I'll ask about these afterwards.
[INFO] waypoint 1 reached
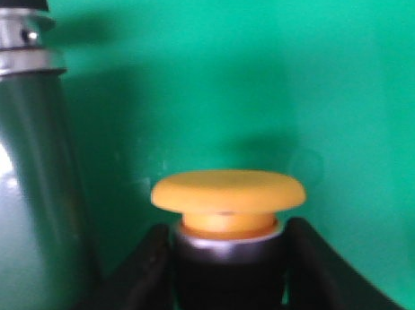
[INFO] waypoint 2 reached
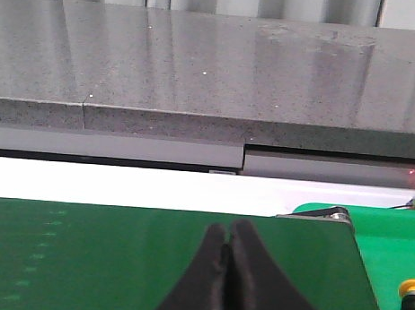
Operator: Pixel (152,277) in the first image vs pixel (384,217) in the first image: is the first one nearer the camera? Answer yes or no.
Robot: Yes
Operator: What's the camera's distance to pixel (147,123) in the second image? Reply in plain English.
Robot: Pixel (147,123) in the second image sits about 59.5 cm away.
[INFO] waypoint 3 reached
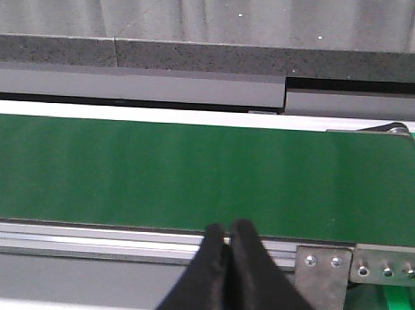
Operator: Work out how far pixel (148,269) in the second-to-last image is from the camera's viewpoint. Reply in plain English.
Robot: About 38.0 cm from the camera.
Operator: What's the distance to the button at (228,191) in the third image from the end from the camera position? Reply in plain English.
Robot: The camera is 10.1 cm from the button at (228,191) in the third image from the end.
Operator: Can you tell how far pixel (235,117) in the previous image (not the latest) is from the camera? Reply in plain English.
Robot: Somewhere near 58.4 cm.
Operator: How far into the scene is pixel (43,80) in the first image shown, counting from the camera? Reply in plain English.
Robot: I'd estimate 10.7 cm.
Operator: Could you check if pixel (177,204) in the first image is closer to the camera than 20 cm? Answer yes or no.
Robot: Yes
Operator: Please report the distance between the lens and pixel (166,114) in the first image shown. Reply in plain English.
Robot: About 15.8 cm from the camera.
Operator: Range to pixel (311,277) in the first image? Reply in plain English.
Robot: About 8.9 cm from the camera.
